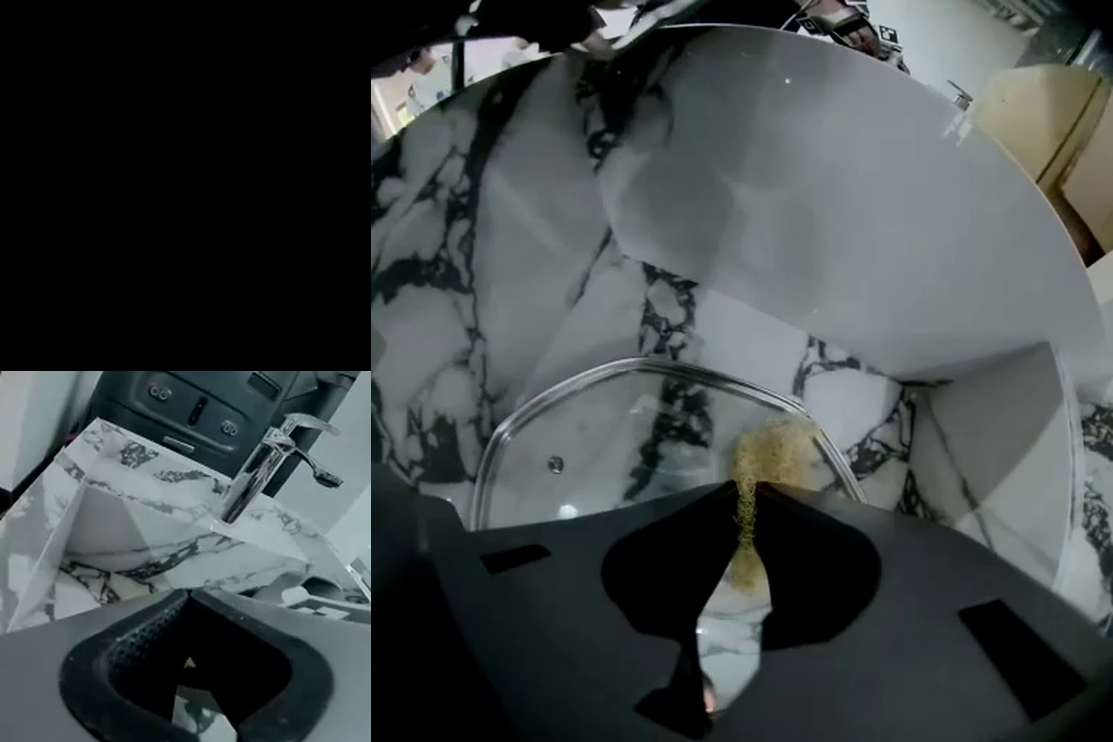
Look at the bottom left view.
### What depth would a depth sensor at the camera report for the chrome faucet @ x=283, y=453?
0.248 metres

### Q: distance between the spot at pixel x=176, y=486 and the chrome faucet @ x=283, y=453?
0.162 metres

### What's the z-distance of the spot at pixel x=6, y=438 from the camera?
0.459 metres

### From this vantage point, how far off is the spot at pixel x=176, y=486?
0.327 metres

